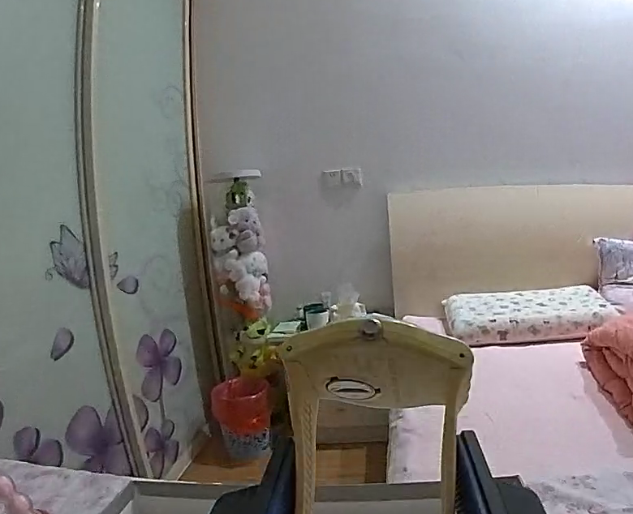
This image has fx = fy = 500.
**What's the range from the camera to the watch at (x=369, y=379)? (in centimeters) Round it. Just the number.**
12

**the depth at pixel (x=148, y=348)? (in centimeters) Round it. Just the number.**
180

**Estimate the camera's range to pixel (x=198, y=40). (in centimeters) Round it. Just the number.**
233

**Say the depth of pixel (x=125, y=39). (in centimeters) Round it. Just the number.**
173

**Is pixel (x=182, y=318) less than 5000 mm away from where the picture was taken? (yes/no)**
yes

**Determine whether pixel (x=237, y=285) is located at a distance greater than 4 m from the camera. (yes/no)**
no

